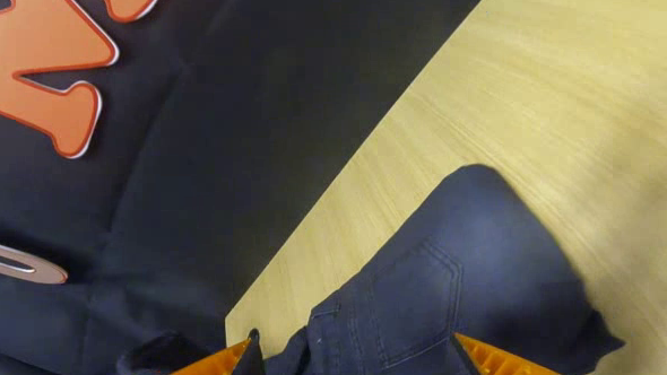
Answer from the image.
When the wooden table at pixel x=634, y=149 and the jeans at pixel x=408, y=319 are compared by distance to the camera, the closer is the wooden table.
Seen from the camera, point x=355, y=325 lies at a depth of 372 millimetres.
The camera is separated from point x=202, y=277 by 596 millimetres.
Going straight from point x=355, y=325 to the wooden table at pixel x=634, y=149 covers 340 millimetres.
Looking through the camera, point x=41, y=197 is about 387 millimetres away.
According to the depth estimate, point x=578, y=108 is 275 millimetres from the camera.
